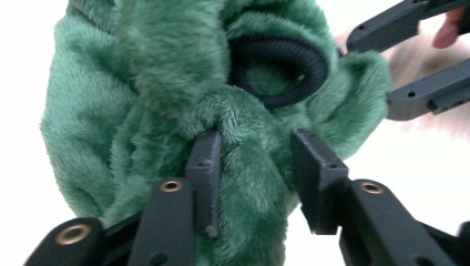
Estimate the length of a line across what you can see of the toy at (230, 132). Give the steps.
Physical size ≈ 13.9 cm
Edge pixels: (42, 132), (369, 132)
Size in pixels = 369 − 42 = 327 px
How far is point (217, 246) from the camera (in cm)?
7.6
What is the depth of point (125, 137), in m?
0.10
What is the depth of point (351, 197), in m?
0.06
